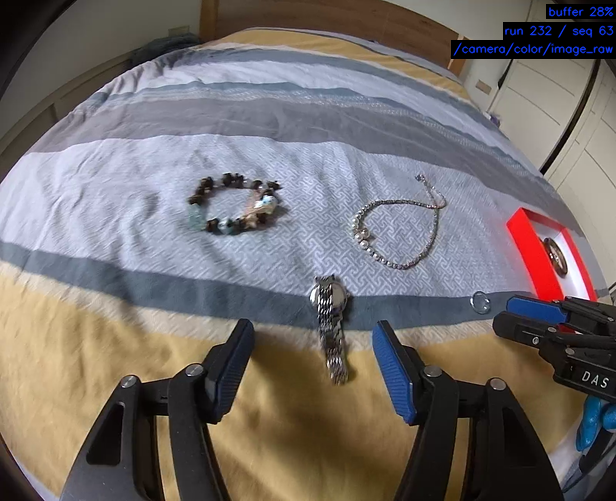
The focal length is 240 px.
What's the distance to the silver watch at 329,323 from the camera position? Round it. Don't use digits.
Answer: Fourteen centimetres.
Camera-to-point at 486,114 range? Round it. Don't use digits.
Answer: One hundred twenty-two centimetres.
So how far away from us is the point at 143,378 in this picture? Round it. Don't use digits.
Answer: Nine centimetres.
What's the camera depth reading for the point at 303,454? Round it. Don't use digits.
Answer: Nine centimetres.
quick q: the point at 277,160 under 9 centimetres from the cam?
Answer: No.
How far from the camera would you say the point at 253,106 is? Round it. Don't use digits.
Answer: Twenty-nine centimetres.
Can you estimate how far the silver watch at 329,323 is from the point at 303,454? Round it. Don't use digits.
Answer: Eight centimetres.
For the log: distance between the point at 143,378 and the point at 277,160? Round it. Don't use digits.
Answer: Twenty-one centimetres.
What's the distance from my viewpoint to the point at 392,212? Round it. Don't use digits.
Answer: Nineteen centimetres.
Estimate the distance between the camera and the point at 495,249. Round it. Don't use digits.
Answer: Twenty centimetres.
